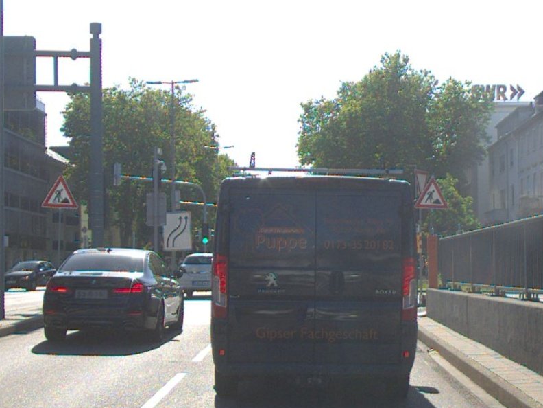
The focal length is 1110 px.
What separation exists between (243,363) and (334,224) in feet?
4.96

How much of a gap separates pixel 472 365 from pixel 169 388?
12.4ft

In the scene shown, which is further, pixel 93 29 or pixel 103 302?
pixel 93 29

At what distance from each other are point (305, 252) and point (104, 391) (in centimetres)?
287

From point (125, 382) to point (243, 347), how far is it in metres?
2.53

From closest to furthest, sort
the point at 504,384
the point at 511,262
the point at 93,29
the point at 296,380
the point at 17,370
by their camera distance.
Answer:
1. the point at 296,380
2. the point at 504,384
3. the point at 17,370
4. the point at 511,262
5. the point at 93,29

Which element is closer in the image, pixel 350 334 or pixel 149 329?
pixel 350 334

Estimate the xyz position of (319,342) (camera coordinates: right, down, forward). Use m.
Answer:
(0.46, 1.24, 10.38)

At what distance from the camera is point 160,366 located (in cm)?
1436

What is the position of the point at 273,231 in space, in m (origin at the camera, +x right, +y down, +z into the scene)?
(0.02, 0.24, 10.47)

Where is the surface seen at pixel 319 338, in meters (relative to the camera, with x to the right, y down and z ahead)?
(0.46, 1.21, 10.41)

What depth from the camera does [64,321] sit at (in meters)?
16.7

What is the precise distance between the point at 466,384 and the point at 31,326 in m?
10.3

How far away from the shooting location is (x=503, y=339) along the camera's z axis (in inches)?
564

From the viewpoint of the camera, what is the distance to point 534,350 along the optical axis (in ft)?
40.6

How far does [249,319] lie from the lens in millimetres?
10522

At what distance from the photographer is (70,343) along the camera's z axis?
17.6 meters

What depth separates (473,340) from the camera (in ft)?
54.7

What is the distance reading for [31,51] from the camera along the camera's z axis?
3174cm

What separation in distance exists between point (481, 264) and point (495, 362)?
5119mm

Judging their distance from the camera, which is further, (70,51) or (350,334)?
(70,51)

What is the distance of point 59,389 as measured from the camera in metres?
12.0

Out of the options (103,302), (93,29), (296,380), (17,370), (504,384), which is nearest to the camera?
(296,380)
